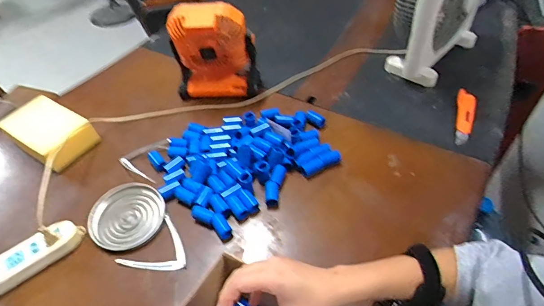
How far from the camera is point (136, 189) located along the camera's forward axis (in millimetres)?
737

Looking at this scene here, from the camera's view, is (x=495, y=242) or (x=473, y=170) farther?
(x=473, y=170)

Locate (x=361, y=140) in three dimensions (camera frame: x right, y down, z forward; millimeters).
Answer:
(205, -29, 802)

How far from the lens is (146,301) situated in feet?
1.960

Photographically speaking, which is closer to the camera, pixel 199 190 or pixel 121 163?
pixel 199 190

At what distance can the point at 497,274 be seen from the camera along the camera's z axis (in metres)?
0.351

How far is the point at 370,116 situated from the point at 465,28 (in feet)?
1.055

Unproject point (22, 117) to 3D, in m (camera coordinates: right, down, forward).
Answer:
(-0.597, -0.084, 0.838)

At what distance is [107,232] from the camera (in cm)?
68.0

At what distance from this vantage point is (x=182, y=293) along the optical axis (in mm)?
598

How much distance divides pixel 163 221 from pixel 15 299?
273 mm

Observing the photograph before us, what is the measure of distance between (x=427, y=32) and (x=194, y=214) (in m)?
0.647

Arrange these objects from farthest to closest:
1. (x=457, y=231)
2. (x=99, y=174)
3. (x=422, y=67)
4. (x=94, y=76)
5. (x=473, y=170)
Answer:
(x=94, y=76) → (x=422, y=67) → (x=99, y=174) → (x=473, y=170) → (x=457, y=231)

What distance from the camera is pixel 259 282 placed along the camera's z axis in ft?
1.137

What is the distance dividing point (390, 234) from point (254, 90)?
0.496 meters

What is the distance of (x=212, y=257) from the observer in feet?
2.091

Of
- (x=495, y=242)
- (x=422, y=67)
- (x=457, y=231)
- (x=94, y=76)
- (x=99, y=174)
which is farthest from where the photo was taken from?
(x=94, y=76)

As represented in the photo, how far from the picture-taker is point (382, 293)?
0.371m

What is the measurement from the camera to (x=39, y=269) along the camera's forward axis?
64.1 cm

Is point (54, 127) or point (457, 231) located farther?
point (54, 127)

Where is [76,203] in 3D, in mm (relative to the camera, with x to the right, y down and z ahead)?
(-413, 107, 738)

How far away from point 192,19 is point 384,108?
0.498 m

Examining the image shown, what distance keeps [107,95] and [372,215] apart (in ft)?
2.629
